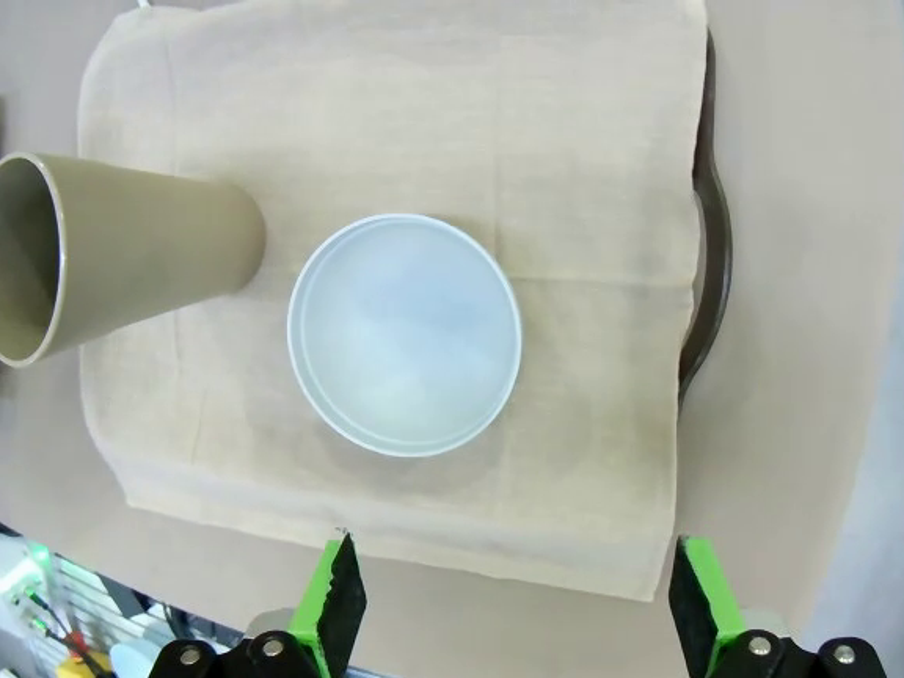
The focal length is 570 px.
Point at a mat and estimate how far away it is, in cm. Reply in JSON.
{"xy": [471, 127], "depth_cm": 27.4}
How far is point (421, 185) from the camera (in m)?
0.29
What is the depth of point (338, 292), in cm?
27.8
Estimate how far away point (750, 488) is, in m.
0.31
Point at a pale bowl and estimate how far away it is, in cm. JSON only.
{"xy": [404, 333], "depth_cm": 29.6}
